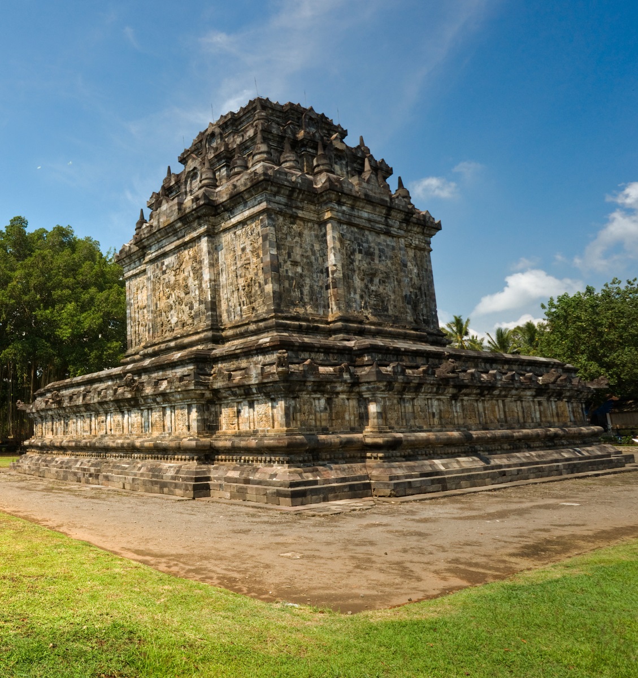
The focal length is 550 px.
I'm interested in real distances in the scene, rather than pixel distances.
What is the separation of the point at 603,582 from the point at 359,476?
8.21 meters

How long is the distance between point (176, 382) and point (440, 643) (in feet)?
42.2

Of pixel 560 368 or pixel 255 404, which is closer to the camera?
pixel 255 404

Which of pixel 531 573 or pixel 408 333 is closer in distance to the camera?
pixel 531 573

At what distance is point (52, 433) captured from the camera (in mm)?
24859

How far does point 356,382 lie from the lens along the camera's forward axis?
14875mm

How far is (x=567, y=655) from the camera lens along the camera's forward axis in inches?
161

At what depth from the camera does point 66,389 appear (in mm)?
24672

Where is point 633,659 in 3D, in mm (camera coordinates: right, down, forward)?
(2295, 2342, 3982)

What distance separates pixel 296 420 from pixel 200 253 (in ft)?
28.0

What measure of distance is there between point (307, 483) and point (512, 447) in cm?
877

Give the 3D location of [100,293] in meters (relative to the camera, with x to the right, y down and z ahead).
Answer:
(-15.01, -3.13, 37.53)

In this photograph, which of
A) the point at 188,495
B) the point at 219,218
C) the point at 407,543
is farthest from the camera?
the point at 219,218

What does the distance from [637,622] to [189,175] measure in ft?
72.5

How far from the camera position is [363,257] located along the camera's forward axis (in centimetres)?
1928

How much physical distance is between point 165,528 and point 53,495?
7639mm

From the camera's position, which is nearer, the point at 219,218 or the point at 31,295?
the point at 219,218

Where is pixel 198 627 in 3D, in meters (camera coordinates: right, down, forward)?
(-1.01, 2.42, 4.57)

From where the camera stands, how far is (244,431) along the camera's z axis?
1461cm

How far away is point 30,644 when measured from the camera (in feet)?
13.1

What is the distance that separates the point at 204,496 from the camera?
46.5 ft

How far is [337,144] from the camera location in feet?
72.5

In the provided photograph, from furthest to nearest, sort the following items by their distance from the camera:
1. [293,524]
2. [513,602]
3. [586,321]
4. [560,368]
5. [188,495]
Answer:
[586,321], [560,368], [188,495], [293,524], [513,602]
